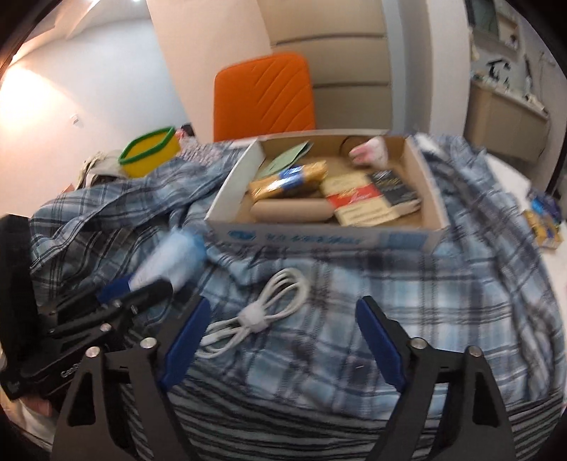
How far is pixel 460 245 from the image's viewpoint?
17.4 cm

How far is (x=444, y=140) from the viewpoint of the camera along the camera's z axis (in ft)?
0.983

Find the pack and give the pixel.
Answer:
(170, 259)

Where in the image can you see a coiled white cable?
[262,309]

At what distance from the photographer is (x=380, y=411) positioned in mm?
105

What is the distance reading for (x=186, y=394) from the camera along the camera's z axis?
111 millimetres

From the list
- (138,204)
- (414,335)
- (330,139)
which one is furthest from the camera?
(330,139)

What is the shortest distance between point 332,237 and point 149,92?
11.052ft

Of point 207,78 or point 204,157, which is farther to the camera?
point 207,78

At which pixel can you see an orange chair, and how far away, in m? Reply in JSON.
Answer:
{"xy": [266, 96], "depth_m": 0.536}

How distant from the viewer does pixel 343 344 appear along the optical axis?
0.151 m

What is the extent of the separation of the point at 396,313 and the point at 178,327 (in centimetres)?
16.3

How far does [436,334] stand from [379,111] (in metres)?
1.023

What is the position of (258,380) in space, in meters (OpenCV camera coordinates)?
(-0.019, 0.108, 0.141)

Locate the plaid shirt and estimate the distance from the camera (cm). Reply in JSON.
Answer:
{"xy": [390, 284], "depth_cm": 17.7}

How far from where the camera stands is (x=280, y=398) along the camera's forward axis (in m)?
0.132

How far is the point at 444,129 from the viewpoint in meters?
0.829

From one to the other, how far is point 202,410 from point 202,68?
1.782m

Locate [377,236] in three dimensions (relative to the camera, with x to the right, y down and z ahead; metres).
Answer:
(0.082, -0.003, 0.178)

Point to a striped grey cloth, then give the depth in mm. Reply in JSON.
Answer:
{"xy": [284, 418], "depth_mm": 107}

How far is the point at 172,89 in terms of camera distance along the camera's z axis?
2.382 meters

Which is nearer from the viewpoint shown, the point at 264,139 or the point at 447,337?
the point at 447,337
